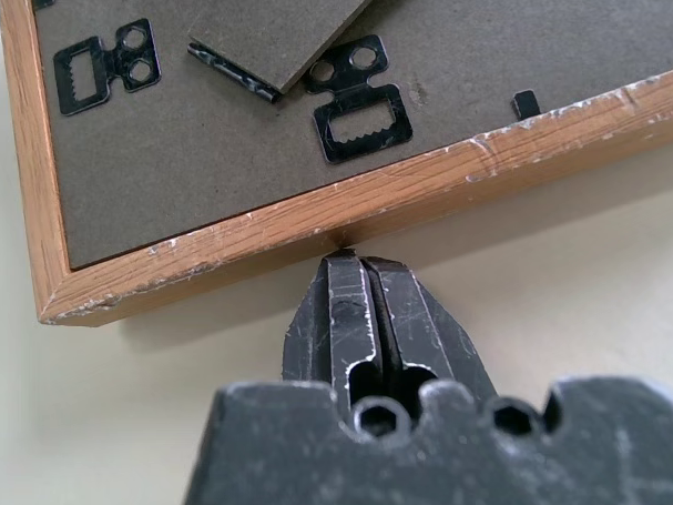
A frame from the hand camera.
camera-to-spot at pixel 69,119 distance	11.2 cm.
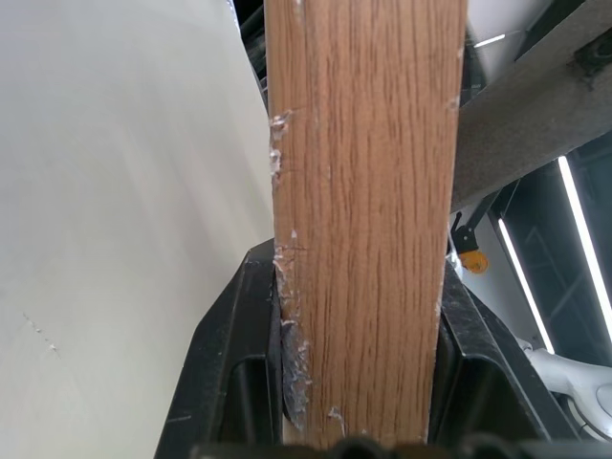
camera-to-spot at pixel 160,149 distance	26.6 cm.
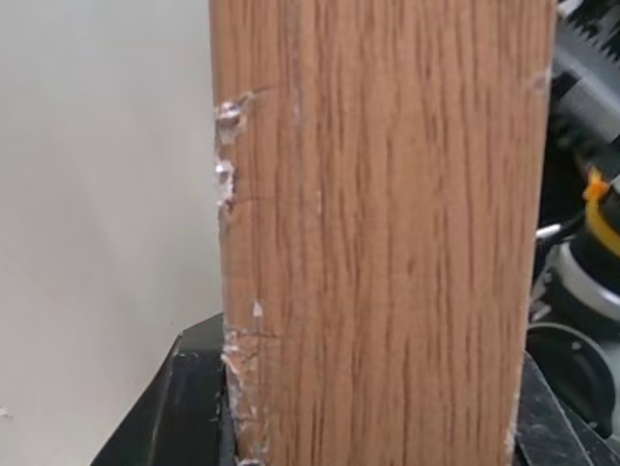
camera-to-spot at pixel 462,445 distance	6.0 cm.
